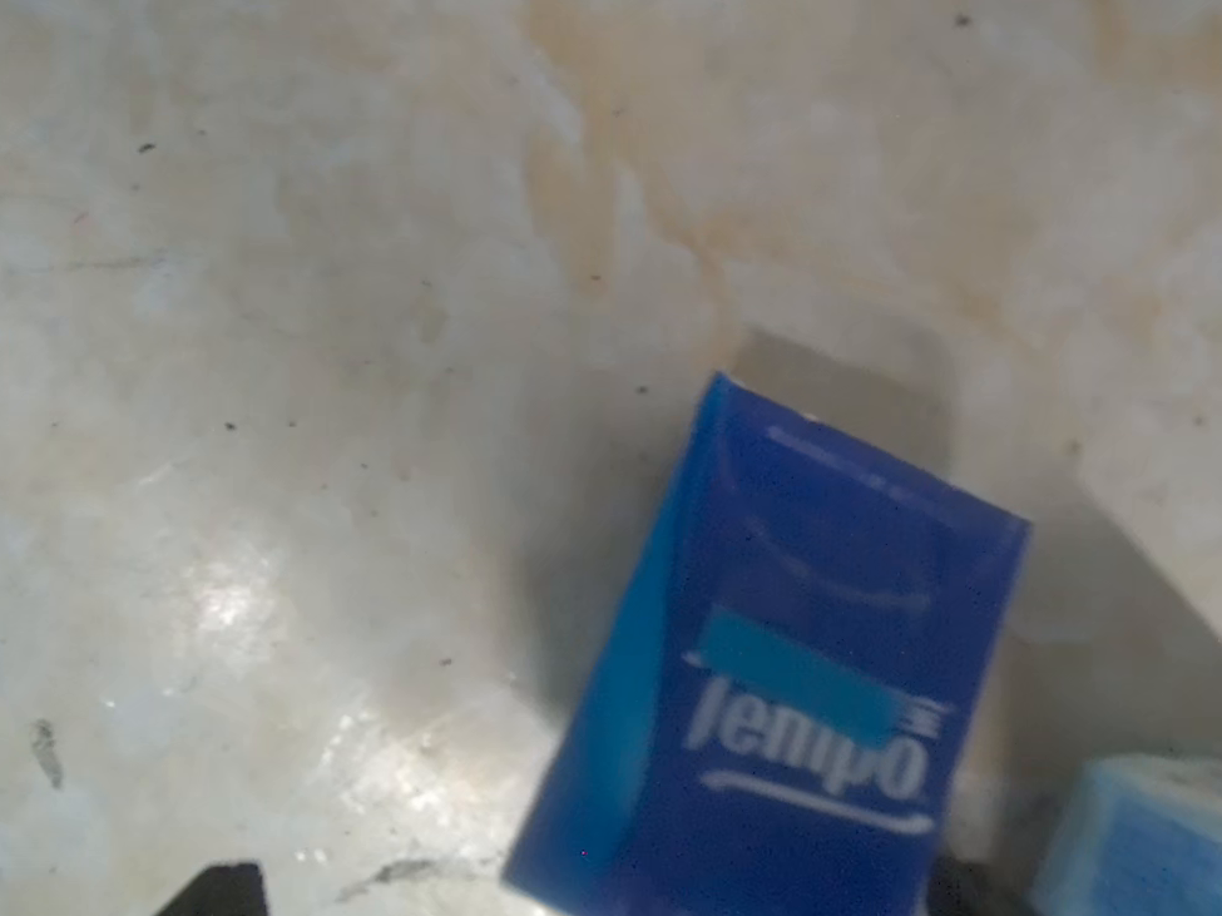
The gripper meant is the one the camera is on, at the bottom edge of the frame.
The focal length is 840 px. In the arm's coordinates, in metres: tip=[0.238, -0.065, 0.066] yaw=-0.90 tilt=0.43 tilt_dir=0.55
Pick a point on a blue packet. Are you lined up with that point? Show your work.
Blue packet: at (738, 805)
Going straight down, the gripper lands at: (611, 849)
Offset right in the image ≈ 0.017 m
Offset up in the image ≈ 0.004 m
Image right, in the arm's axes = (cos(yaw), sin(yaw)) = (cos(-0.90), sin(-0.90)) = (0.622, -0.783)
Image up, in the arm's axes = (-sin(yaw), cos(yaw)) = (0.783, 0.622)
Move = offset right × image right + offset up × image up = 0.017 × (0.622, -0.783) + 0.004 × (0.783, 0.622) = (0.014, -0.011) m
Goal = tip + move = (0.238, -0.065) + (0.014, -0.011) = (0.252, -0.076) m
Distance to move = √(0.014² + (-0.011)²) = 0.018 m
Lined up (within 0.02 m)? 0.018 < 0.02, so yes
